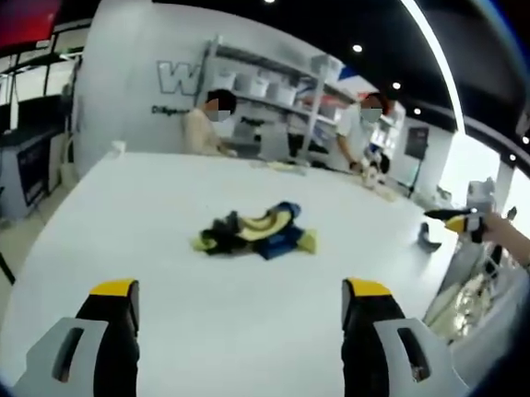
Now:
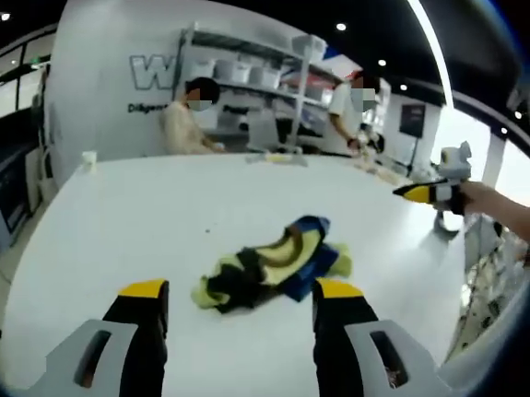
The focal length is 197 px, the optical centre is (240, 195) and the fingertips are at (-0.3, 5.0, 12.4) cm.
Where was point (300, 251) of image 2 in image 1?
[273, 224]
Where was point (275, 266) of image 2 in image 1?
[252, 229]
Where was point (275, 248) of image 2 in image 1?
[256, 220]
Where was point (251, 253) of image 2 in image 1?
[234, 215]
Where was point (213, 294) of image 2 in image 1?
[205, 241]
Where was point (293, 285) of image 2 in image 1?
[264, 246]
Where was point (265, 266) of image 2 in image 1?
[244, 227]
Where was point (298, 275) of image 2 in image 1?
[268, 240]
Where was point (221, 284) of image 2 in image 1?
[212, 233]
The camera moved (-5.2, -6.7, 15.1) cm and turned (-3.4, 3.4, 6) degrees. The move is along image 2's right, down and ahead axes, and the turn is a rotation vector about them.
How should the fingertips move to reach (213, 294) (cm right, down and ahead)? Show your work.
Same point in image 1: (205, 241)
Lens distortion: too large to triangulate
Estimated depth: about 27.7 cm
Right of the camera: about -4.2 cm
Down from the camera: about 15.3 cm
From the fingertips = (right, down, depth) - fingertips = (-4.2, 15.3, 27.7) - (-0.3, 5.0, 12.4) = (-3.9, 10.3, 15.3) cm
Between the fingers? no
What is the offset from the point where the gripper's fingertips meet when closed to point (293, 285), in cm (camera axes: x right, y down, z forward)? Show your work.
Same point in image 1: (264, 246)
Lens distortion: too large to triangulate
Estimated depth: about 30.7 cm
Right of the camera: about 9.2 cm
Down from the camera: about 15.5 cm
From the fingertips = (right, down, depth) - fingertips = (9.2, 15.5, 30.7) - (-0.3, 5.0, 12.4) = (9.5, 10.5, 18.3) cm
Between the fingers? no
